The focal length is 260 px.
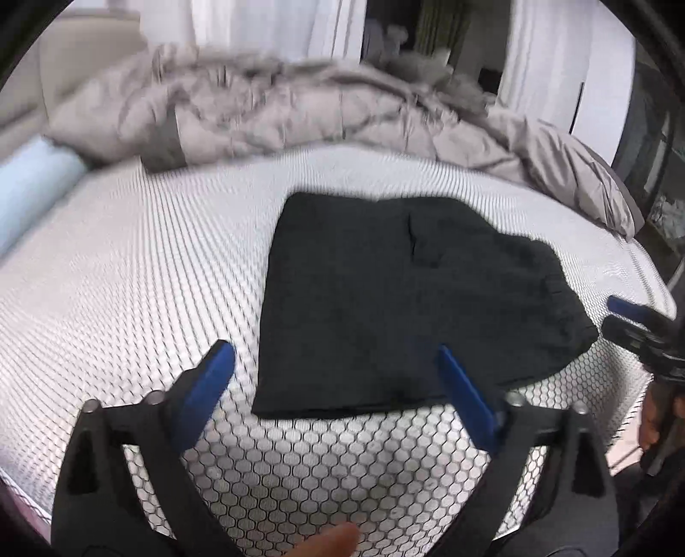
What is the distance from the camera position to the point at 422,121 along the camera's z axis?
0.633 meters

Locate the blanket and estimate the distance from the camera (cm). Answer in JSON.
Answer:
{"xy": [278, 115], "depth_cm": 60.3}

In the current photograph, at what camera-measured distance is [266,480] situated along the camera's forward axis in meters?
0.143

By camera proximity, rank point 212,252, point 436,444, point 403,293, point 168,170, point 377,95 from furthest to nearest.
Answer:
1. point 377,95
2. point 168,170
3. point 212,252
4. point 403,293
5. point 436,444

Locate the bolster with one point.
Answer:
(34,192)

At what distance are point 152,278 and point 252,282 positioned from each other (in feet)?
0.451

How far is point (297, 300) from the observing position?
24.1 centimetres

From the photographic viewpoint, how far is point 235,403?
0.186 m

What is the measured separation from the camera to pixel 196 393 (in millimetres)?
76

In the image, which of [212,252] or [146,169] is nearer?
[212,252]

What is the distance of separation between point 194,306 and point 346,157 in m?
0.517

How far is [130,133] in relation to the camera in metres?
0.488

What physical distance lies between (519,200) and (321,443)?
2.349ft

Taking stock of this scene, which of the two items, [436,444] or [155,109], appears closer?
[436,444]

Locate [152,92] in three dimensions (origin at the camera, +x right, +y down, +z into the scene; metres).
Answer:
(-0.561, -0.551, 0.524)

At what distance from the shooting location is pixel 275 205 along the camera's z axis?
1.406 feet

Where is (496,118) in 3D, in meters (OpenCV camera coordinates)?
(0.487, -0.458, 0.581)

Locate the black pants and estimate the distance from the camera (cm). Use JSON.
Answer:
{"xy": [410, 300], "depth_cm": 24.6}

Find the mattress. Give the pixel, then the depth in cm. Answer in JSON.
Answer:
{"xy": [128, 279], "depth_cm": 26.7}

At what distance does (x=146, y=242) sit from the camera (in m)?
0.325

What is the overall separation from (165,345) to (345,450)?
188 millimetres
